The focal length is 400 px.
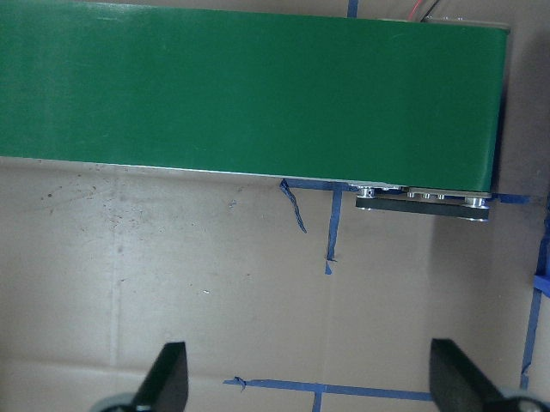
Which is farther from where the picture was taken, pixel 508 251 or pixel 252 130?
pixel 508 251

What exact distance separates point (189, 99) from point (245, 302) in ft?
0.778

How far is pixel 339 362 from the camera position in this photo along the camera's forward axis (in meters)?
0.471

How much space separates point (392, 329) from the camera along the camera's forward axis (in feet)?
1.527

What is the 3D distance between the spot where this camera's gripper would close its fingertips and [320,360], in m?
0.338

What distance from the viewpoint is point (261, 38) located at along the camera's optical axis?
37.1cm

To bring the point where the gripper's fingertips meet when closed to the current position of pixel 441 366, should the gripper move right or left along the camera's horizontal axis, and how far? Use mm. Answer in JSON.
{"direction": "right", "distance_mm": 44}

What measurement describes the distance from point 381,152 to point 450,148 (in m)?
0.064

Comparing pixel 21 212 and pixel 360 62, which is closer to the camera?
pixel 360 62

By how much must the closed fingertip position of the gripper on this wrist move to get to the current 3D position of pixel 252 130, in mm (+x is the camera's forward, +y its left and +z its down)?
(218, 35, -129)

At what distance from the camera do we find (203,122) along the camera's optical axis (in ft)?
1.243

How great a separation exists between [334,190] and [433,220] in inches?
4.60

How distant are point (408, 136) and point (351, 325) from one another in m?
0.227

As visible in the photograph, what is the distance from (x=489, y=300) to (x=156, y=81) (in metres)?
0.431

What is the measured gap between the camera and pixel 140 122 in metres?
0.380

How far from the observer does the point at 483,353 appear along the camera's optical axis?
18.30 inches

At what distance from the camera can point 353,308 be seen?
0.465 m

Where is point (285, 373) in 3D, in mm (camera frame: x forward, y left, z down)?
(475, -11, 200)

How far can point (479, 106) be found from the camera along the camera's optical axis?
0.370 metres

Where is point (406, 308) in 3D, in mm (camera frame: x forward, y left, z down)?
(463, -150, 119)

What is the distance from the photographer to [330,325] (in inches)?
18.40

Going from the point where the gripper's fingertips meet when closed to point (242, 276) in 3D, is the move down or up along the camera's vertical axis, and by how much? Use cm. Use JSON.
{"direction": "down", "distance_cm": 2.5}

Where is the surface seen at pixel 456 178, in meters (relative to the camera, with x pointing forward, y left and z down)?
(0.377, -0.170, -0.026)

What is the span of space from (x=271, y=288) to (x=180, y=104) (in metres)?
0.228

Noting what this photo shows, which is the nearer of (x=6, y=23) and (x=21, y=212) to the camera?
(x=6, y=23)
